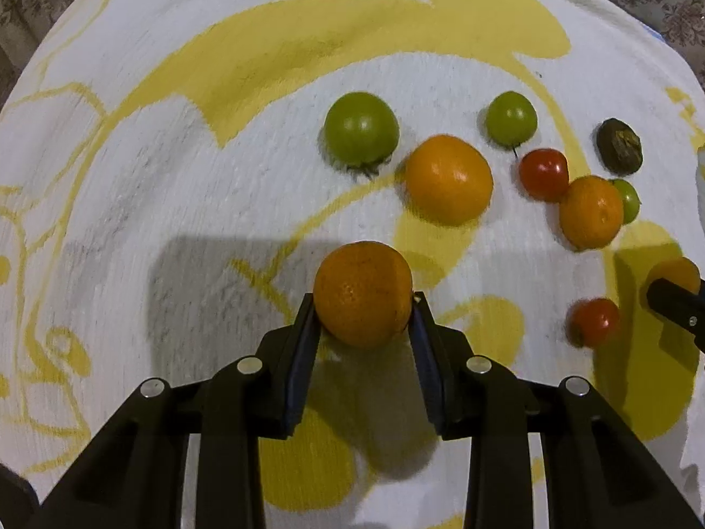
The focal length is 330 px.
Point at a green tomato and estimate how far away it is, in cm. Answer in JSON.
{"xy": [362, 133], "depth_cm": 13.5}
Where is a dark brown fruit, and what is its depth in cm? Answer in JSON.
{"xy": [620, 149], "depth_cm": 16.7}
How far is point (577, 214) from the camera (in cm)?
14.1
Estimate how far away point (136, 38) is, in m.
0.162
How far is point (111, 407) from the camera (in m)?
0.102
